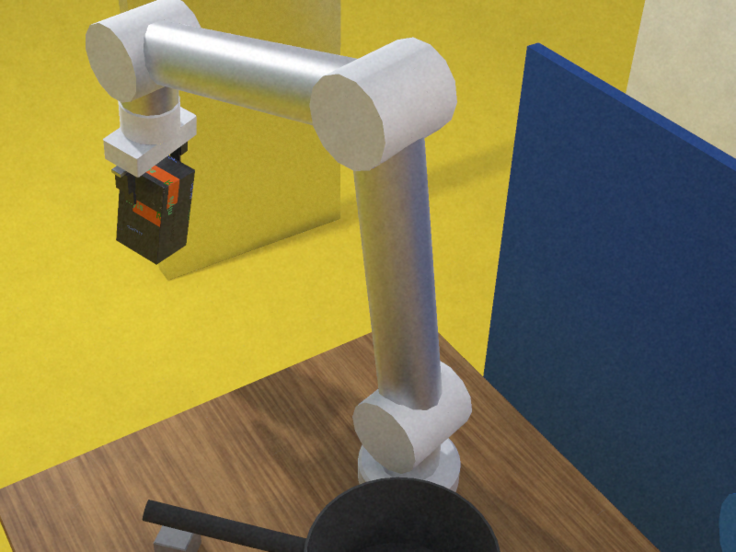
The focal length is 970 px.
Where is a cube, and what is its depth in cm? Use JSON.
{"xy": [176, 541], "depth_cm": 107.5}
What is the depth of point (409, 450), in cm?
107.1
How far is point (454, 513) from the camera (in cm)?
105.6
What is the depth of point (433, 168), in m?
3.257
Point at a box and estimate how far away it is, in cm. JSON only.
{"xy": [157, 211], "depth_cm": 127.9}
